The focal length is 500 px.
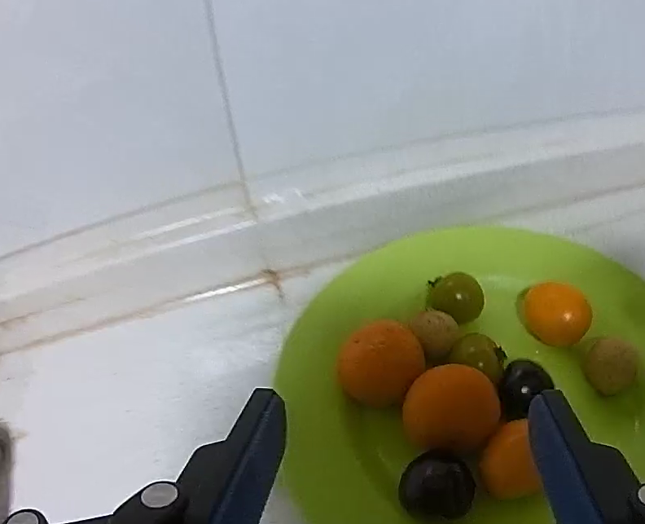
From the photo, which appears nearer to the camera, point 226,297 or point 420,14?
point 420,14

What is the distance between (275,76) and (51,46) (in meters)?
0.116

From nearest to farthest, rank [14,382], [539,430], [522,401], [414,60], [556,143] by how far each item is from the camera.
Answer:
[539,430]
[522,401]
[414,60]
[14,382]
[556,143]

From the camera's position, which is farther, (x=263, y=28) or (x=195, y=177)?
(x=195, y=177)

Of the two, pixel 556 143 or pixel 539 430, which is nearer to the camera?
pixel 539 430

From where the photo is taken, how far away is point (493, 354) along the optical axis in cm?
21.5

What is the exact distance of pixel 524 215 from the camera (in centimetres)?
32.0

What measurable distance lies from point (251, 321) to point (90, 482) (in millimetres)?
129

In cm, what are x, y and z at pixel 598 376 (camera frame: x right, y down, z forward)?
(12.8, 5.4, 20.5)

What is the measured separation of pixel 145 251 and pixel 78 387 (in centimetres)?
9.0

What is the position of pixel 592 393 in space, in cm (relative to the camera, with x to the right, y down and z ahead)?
(13.0, 6.5, 21.3)

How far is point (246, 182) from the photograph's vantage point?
0.279 metres

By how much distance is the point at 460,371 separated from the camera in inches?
7.74

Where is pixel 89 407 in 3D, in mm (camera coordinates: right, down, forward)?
(-134, 79, 254)

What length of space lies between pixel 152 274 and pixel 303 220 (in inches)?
3.75

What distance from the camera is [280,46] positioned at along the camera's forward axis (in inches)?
9.07

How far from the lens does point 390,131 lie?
27.9 cm

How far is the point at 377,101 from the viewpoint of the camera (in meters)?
0.264

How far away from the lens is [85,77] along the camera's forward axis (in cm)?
21.5

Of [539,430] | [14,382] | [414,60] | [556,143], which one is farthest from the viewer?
[556,143]

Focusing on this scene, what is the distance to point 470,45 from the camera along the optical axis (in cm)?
25.0

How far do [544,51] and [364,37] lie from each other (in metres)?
0.114

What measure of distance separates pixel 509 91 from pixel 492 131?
2.8 centimetres
